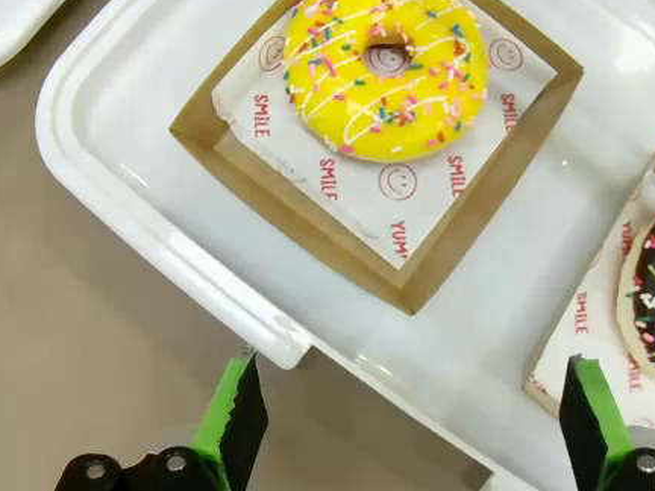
(1) Depth reading at the point at 317,131 in meters?
Solution: Looks like 0.233 m.
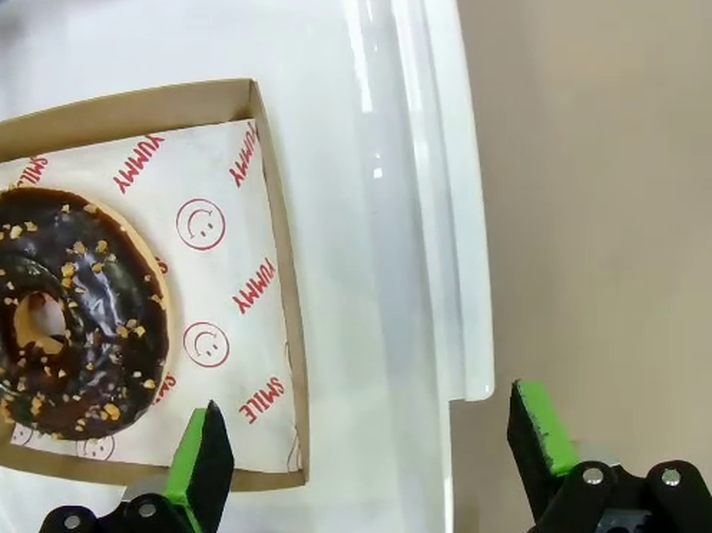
(2) Depth reading at the brown card tray near 287,275 in meters?
Solution: Looks like 0.163 m.
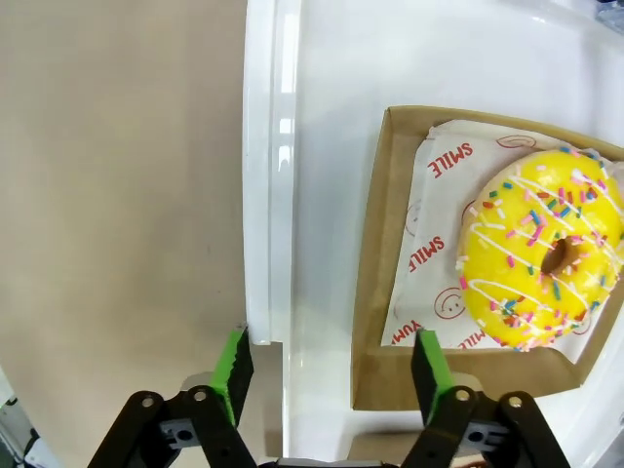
(3) Depth reading at the yellow sprinkled donut near 541,250 in meters?
Solution: Looks like 0.121 m.
